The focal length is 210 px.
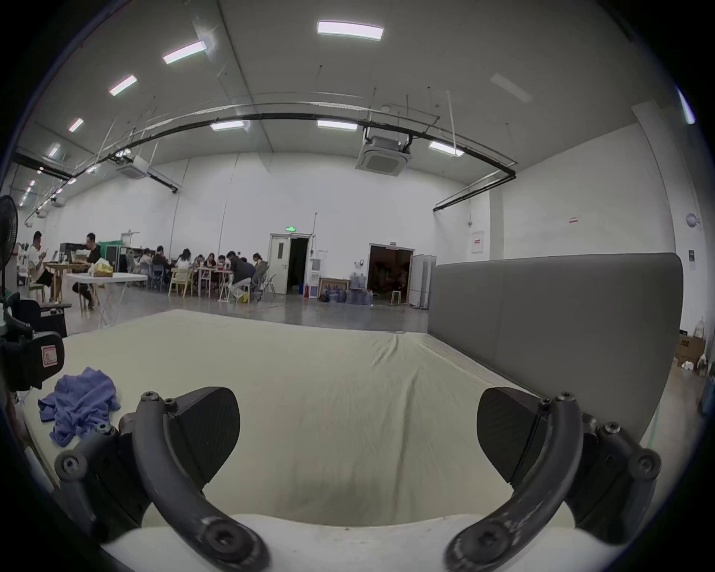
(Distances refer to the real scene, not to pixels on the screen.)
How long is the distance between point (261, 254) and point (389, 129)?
564.7cm

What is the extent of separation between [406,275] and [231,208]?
7.08 meters

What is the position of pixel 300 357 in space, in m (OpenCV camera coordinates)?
(-0.247, 0.308, 0.864)

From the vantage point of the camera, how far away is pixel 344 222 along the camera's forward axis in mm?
7200

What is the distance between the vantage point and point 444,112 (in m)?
3.99

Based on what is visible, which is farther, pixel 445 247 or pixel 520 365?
pixel 445 247

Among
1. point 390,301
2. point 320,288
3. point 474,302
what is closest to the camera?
point 474,302

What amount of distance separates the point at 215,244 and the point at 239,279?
11.283 ft

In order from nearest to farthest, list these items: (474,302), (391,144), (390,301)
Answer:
(474,302) < (391,144) < (390,301)

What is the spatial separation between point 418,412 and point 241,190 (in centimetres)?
842.7

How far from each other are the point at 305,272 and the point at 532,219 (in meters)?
8.03

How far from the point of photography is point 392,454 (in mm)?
353

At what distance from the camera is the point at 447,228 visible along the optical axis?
7780 mm

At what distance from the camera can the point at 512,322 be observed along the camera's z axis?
70.0cm

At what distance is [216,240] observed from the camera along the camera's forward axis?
6.50 meters

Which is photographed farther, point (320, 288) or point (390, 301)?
point (390, 301)

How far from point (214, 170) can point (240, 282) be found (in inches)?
220.89

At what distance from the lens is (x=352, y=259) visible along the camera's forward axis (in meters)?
7.30

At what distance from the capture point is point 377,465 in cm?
32.1

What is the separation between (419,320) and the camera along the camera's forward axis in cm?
497.6

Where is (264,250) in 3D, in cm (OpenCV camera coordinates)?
(-320.9, -123.2, 684.7)

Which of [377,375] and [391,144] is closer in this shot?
[377,375]

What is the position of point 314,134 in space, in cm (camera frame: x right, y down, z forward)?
(-139.1, -491.9, 564.8)
